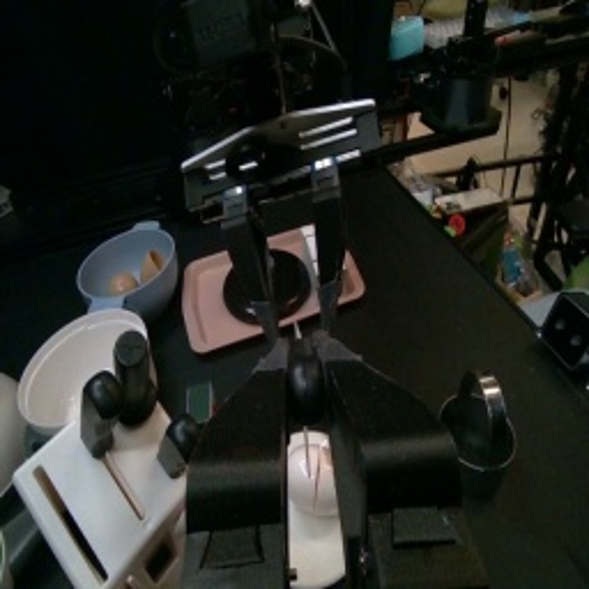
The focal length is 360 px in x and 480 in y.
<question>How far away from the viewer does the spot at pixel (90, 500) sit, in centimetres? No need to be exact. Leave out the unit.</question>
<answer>18</answer>
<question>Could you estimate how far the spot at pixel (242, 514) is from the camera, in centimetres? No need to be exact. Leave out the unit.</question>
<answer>7</answer>
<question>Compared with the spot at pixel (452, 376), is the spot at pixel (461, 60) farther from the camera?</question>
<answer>yes</answer>
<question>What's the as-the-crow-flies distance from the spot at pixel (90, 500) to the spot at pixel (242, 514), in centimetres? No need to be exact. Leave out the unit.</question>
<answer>15</answer>
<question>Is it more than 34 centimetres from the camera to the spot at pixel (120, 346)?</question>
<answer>no</answer>
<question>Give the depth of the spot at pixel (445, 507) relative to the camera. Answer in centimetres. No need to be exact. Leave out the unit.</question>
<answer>7</answer>
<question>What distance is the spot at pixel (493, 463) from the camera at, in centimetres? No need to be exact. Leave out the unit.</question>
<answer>26</answer>
